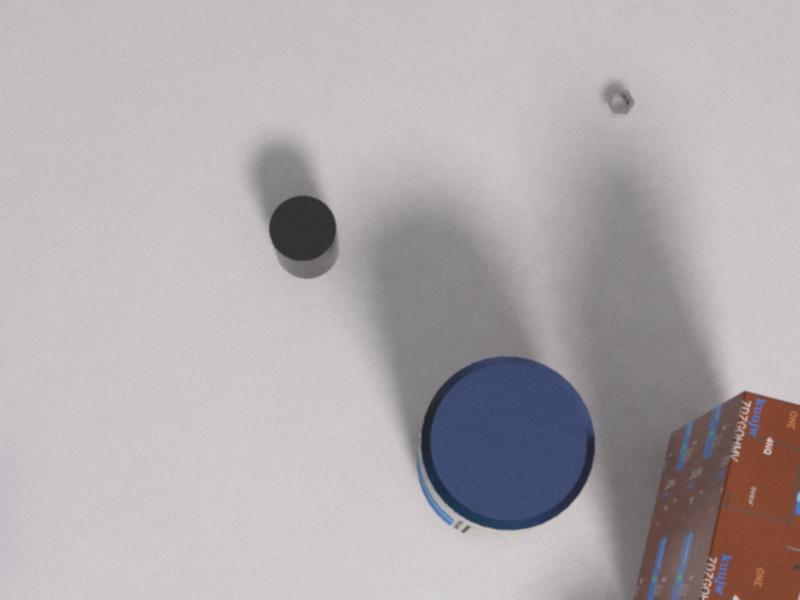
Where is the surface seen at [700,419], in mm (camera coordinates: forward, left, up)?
(679, -134, -53)

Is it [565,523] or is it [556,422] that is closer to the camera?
[556,422]

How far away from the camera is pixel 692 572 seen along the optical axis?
1.989 ft

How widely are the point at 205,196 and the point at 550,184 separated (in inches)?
6.91

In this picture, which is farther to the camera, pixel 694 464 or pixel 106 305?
pixel 106 305

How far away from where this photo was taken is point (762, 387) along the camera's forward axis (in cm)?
75.8

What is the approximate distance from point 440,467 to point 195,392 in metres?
0.17

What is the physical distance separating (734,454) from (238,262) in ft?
0.94

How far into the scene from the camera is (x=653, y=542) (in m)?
0.72

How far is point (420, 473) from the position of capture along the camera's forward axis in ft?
2.30

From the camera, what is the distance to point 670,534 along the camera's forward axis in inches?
26.76

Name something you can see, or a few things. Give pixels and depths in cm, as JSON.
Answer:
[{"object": "cylinder", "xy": [304, 236], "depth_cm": 72.9}, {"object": "nut", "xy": [624, 96], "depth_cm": 78.2}]

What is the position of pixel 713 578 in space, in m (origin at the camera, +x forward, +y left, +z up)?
(0.581, -0.119, -0.106)

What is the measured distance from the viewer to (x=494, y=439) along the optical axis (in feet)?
2.11

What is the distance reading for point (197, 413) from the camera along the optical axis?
0.76m

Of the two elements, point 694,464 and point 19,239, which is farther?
point 19,239

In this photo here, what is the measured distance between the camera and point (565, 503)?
640mm

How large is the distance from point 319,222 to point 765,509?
0.26 metres
